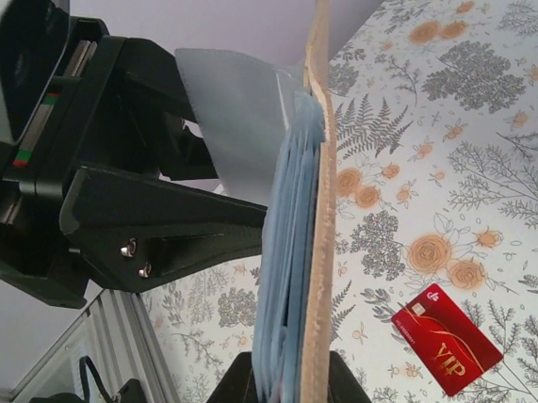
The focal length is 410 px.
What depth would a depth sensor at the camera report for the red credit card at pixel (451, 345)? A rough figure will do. 34 cm
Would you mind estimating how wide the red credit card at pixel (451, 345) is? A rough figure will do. 5 cm
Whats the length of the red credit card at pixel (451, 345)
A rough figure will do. 8 cm
